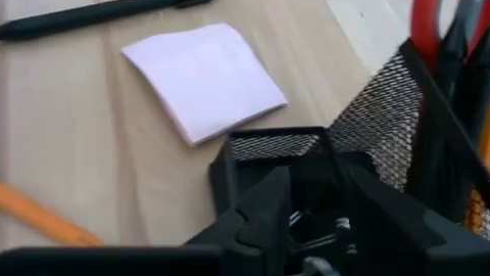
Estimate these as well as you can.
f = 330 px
(1) Someone sharing the camera's viewpoint is told to glance toward the organizer at x=371, y=131. With 12 o'clock straight ahead, should they glance nearer 9 o'clock or 3 o'clock?
Solution: 3 o'clock
(2) Which half of the photo could be discarded by mistake without losing the part of the organizer at x=371, y=131, left or right?
Solution: left
